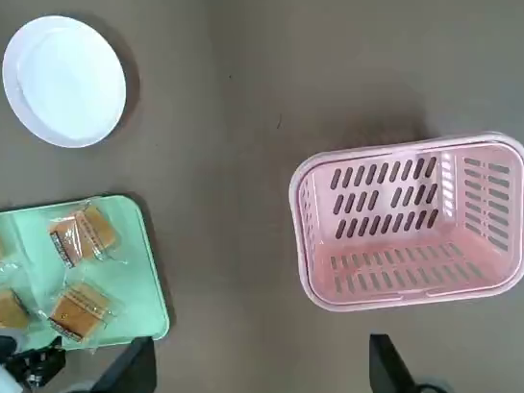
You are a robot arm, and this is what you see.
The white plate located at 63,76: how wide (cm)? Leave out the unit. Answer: 18.3
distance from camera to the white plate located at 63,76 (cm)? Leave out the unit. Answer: 55.5
